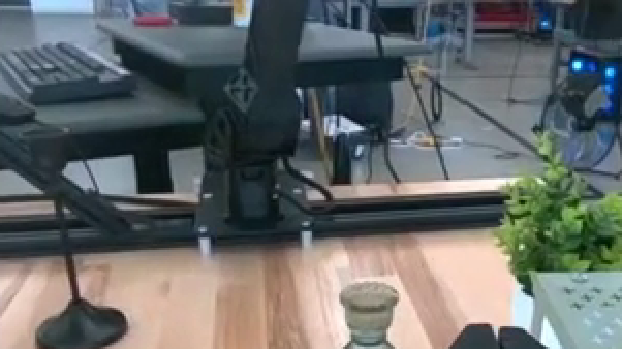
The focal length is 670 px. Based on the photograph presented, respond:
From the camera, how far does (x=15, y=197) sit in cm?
86.8

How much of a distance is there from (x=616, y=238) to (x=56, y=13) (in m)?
5.332

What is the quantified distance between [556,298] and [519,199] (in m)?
0.163

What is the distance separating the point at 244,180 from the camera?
73.9 centimetres

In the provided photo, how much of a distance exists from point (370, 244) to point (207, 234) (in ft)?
0.564

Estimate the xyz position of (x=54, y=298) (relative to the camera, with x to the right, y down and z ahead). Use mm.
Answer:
(-225, 113, 643)

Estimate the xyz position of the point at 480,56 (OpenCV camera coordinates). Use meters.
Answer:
(1.454, -1.005, 5.685)

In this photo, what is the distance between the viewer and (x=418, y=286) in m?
0.639

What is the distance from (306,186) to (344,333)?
0.312 meters

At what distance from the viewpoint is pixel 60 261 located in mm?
723

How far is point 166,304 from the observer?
2.048 ft

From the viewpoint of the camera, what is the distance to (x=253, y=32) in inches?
25.93

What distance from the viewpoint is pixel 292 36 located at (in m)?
0.657

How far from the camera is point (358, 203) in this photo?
806 millimetres

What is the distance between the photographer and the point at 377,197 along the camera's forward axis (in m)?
0.827

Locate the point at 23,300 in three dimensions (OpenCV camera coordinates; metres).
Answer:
(-0.251, 0.114, 0.642)

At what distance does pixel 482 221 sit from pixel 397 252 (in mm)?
131

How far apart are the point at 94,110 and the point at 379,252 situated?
554 millimetres
